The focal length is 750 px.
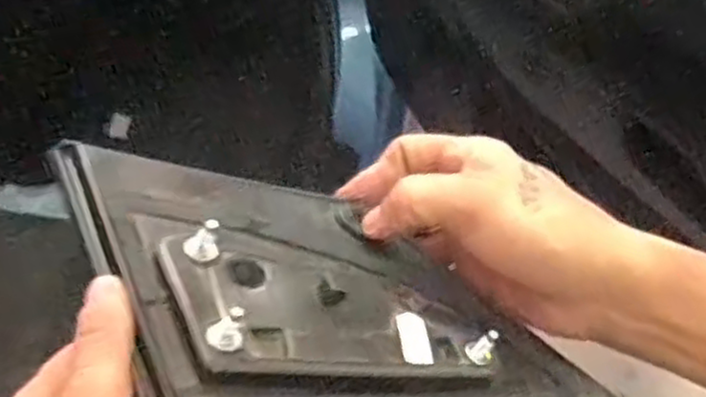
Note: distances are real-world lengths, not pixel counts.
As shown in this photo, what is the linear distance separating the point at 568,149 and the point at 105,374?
537mm

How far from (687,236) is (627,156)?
88 mm

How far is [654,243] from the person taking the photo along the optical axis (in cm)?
30.5

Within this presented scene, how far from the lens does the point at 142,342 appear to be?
27.0 cm

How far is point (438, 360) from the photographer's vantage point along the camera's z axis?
302 mm

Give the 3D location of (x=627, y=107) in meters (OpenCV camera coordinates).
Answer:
(0.235, -0.079, 0.627)

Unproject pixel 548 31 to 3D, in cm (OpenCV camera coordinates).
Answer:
(17.6, -15.0, 67.0)

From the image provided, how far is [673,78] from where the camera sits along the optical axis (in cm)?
58.2

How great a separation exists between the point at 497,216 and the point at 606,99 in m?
0.37

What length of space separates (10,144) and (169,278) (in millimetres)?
949

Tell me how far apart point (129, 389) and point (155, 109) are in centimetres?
93.5

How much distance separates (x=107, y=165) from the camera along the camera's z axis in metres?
0.32

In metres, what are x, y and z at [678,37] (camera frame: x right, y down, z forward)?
(0.254, -0.126, 0.567)

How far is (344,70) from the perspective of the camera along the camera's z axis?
1.18 metres

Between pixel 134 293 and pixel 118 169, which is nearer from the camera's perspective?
pixel 134 293

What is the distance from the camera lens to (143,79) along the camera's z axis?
1.18m

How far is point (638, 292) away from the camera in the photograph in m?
0.30

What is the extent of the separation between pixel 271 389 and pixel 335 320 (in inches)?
1.51

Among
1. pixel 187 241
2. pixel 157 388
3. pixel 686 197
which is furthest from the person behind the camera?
pixel 686 197

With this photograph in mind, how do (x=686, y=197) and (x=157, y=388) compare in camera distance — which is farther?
(x=686, y=197)

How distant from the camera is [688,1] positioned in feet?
1.80

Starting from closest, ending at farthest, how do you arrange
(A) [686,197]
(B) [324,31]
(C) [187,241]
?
(C) [187,241] < (A) [686,197] < (B) [324,31]

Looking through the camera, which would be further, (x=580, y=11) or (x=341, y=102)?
(x=341, y=102)
